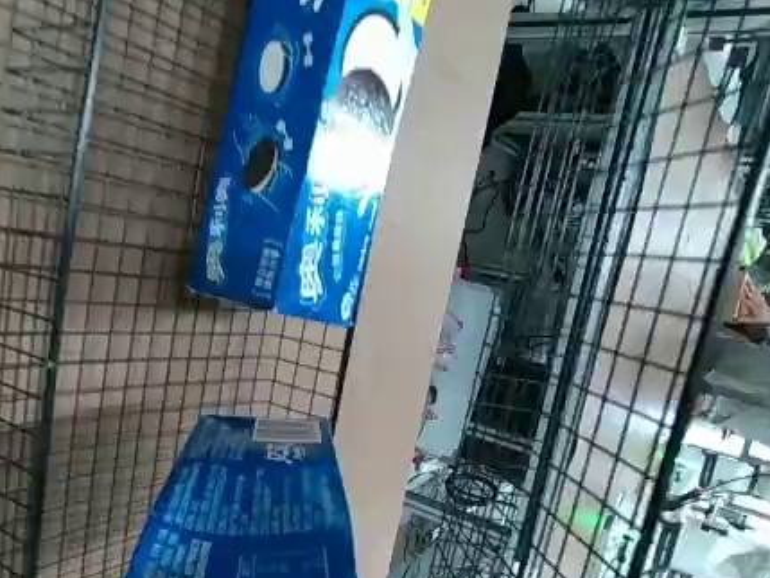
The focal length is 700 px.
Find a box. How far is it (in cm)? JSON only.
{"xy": [340, 8], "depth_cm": 27.3}
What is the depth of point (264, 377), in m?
0.39
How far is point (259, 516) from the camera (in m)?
0.18
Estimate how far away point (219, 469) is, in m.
0.22
